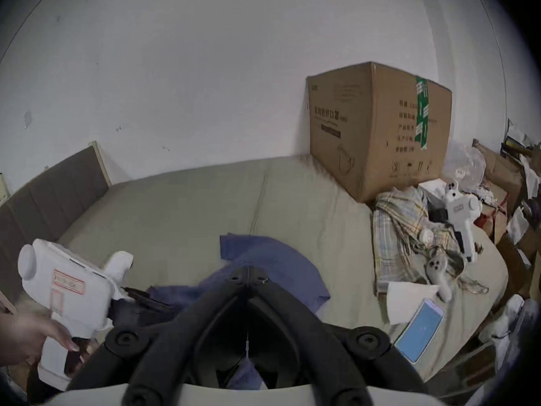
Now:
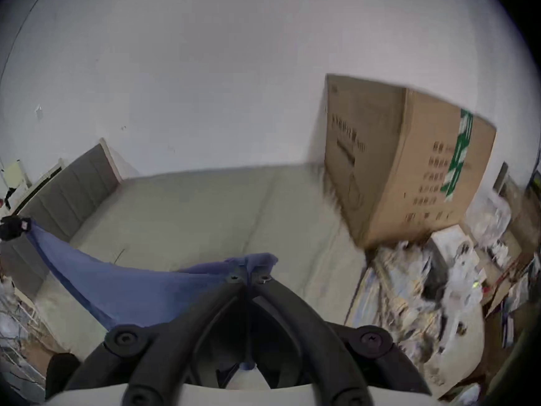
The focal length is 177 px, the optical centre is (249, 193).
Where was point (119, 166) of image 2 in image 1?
[109, 170]
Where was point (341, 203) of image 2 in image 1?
[333, 177]
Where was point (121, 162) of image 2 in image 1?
[110, 167]
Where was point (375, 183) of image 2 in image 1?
[362, 139]
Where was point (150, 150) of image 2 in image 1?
[143, 152]
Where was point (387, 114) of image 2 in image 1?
[360, 85]
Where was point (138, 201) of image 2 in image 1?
[133, 198]
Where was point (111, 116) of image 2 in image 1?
[105, 119]
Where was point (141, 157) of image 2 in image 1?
[133, 160]
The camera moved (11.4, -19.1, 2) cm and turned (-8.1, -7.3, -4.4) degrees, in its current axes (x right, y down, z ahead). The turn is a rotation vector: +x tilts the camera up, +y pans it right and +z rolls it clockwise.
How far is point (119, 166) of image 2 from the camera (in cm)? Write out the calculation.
In image 1: (109, 170)
Lens distortion: too large to triangulate
Estimated depth ≈ 116.9 cm
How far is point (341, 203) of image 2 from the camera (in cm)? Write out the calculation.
In image 1: (333, 177)
Lens distortion: too large to triangulate
Estimated depth ≈ 69.0 cm
